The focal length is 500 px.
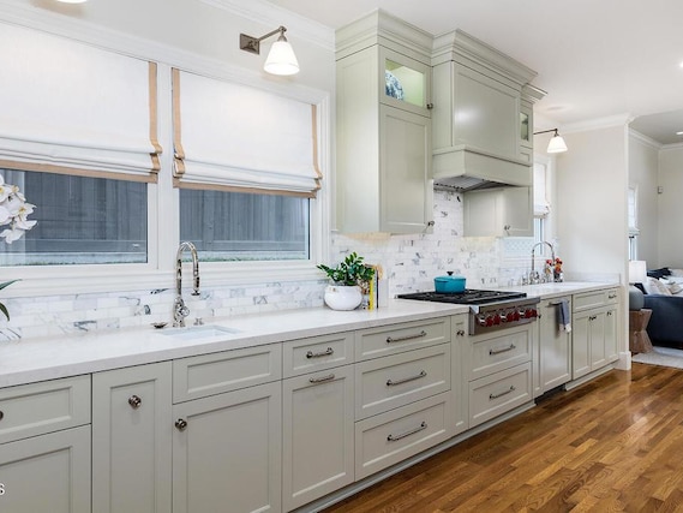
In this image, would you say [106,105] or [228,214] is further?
[228,214]

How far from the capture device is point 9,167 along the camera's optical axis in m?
2.04

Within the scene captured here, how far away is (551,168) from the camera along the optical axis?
5644 millimetres

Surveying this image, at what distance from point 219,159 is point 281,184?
433mm

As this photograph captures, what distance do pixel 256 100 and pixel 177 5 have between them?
2.05ft

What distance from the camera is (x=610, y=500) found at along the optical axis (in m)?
2.54

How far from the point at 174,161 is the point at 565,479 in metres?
2.72

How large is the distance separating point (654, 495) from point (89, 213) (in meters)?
3.18

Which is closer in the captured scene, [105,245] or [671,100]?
[105,245]

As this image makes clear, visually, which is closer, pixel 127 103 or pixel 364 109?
pixel 127 103

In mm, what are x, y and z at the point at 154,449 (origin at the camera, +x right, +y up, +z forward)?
(-679, -700, 1790)

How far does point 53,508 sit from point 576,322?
4212 millimetres

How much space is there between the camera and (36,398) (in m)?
1.53

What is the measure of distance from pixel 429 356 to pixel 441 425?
1.52 ft

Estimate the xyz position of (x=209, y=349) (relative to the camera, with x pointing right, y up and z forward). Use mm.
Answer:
(-514, -359, 1923)

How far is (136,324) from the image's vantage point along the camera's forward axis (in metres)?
2.39

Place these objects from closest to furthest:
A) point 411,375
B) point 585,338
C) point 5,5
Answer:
point 5,5, point 411,375, point 585,338

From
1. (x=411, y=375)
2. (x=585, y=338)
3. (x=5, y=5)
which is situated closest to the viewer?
(x=5, y=5)

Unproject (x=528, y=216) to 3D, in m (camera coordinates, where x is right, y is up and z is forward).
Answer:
(1.66, 0.35, 4.43)

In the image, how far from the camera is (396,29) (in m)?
3.16

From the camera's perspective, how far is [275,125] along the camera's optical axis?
9.82ft

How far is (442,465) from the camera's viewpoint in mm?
2919

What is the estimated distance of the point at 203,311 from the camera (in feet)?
8.68
